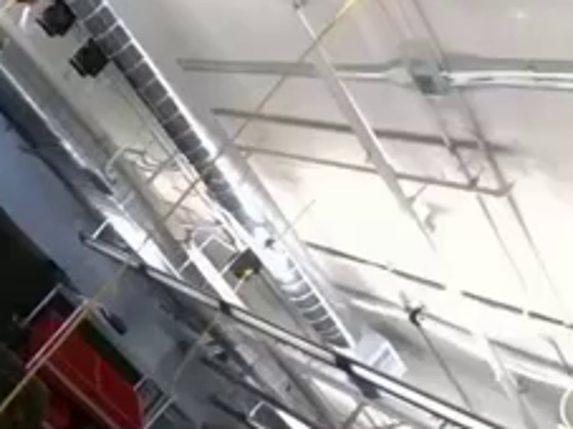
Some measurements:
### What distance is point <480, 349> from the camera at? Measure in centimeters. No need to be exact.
The camera is 448 cm from point <480, 349>.

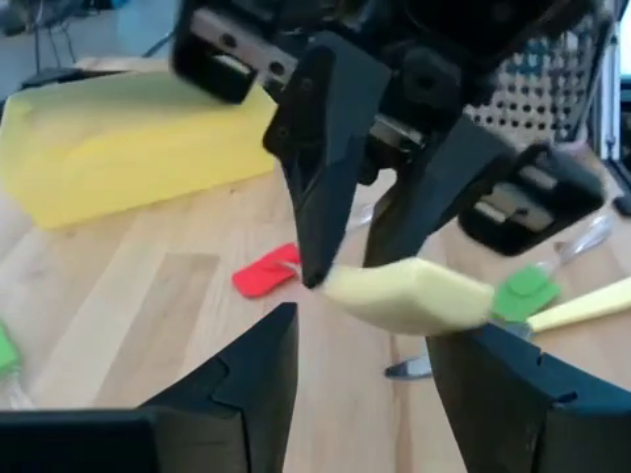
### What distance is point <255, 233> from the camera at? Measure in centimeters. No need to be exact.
The camera is 38 cm from point <255, 233>.

